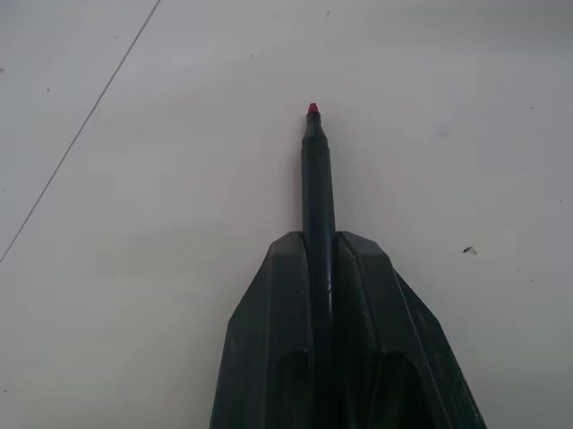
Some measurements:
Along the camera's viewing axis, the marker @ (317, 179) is 9.9 cm out.
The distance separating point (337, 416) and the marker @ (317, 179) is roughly 5.8 cm.
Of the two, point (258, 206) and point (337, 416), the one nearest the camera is point (337, 416).
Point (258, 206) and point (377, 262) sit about 5.2 cm from each other.
